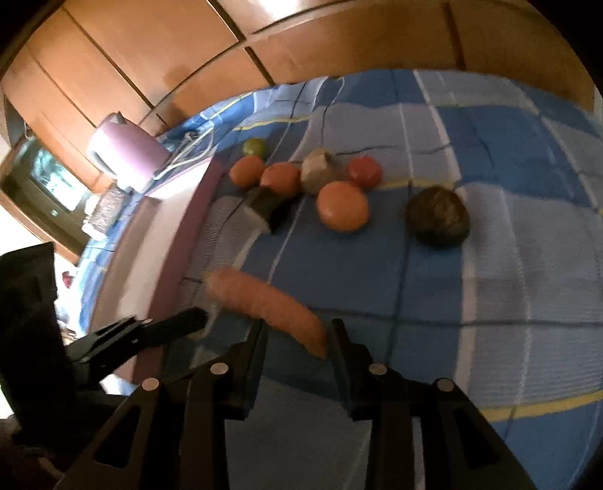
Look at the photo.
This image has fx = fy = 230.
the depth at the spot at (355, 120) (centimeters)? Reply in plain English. The spot at (355, 120) lies at roughly 22.6 cm from the camera.
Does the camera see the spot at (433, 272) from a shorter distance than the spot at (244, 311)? Yes
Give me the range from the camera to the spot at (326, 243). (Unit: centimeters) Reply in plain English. From the lens, the spot at (326, 243) is about 16.5 cm away.
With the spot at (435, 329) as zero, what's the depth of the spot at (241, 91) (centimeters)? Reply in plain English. From the camera, the spot at (241, 91) is more distant than the spot at (435, 329) by 31.3 cm.
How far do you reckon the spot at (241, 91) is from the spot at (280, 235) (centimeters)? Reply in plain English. Measured point to point, the spot at (241, 91) and the spot at (280, 235) are 45.1 cm apart.
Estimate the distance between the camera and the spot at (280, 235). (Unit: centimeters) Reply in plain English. The photo places the spot at (280, 235) at a depth of 18.8 cm.
